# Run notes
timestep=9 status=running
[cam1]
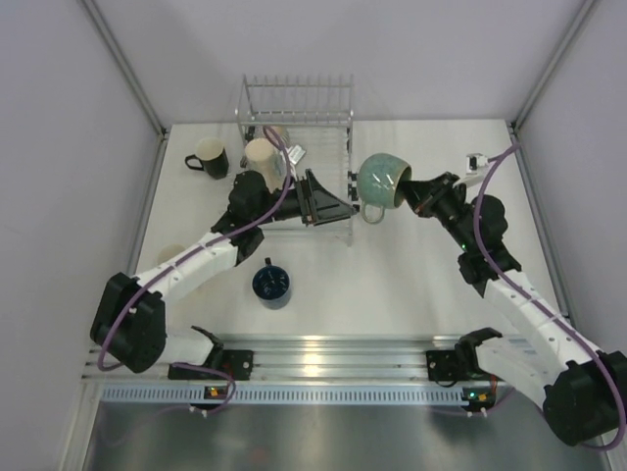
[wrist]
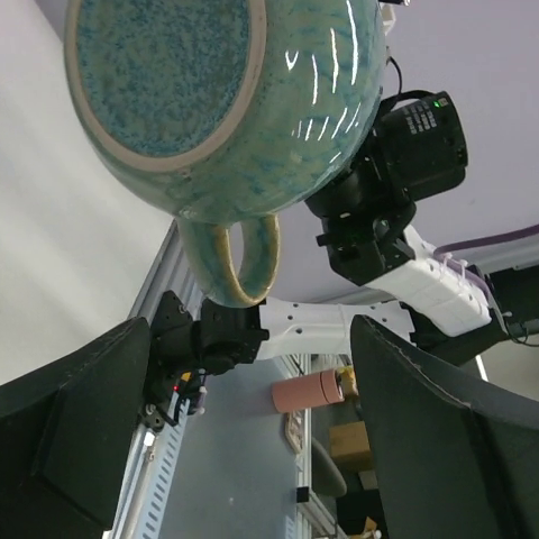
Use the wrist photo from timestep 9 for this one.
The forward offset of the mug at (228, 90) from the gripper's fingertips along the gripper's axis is 1.3in.
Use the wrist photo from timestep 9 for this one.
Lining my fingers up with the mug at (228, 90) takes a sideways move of 0.2in left.
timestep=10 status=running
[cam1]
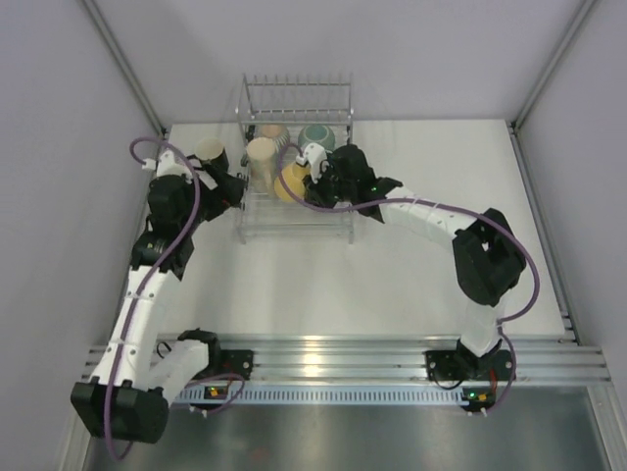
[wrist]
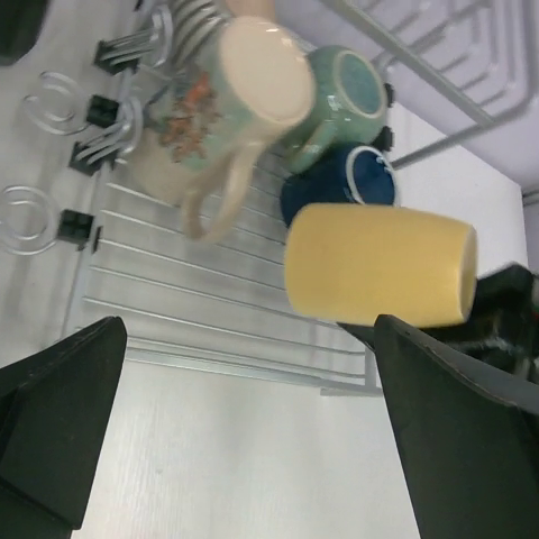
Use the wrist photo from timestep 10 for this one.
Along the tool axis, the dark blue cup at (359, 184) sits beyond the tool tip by 9.0in.
